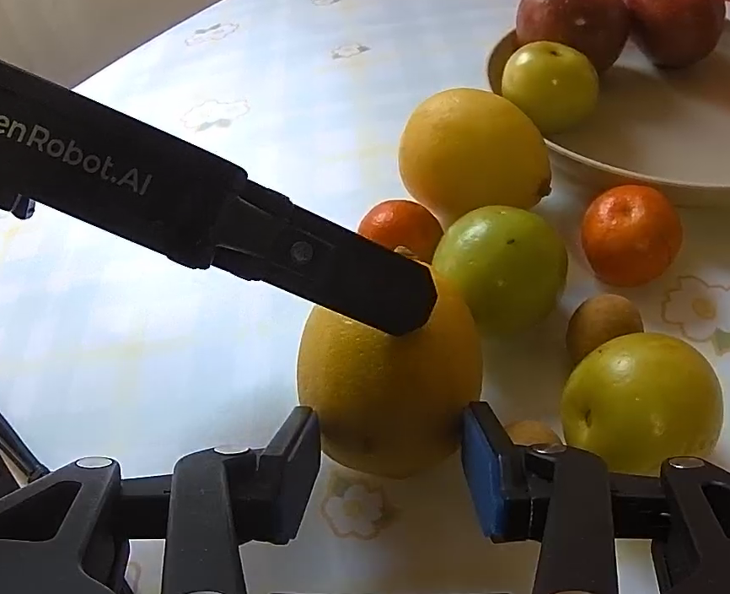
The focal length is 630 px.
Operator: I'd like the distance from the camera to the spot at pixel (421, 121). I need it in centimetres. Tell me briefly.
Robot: The spot at pixel (421, 121) has a depth from the camera of 24.4 centimeters.
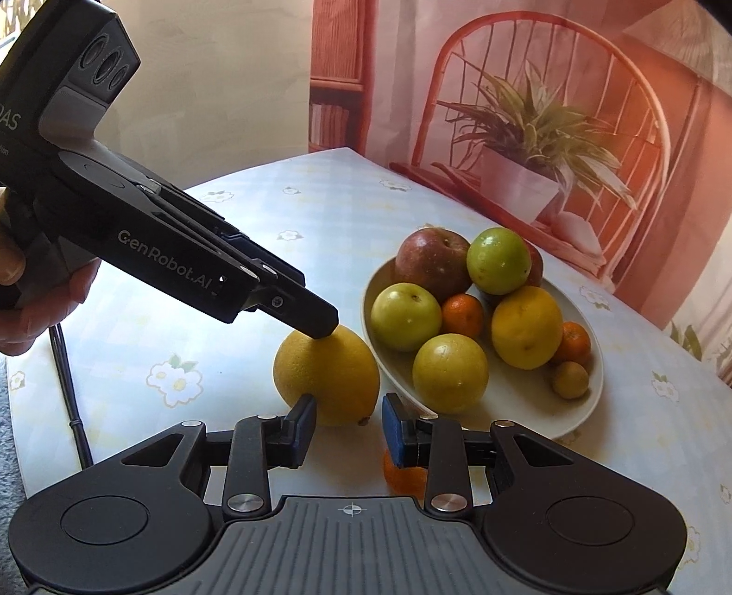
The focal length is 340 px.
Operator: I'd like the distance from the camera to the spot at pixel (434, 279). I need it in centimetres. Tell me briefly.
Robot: The spot at pixel (434, 279) has a depth from the camera of 24.7 centimeters.
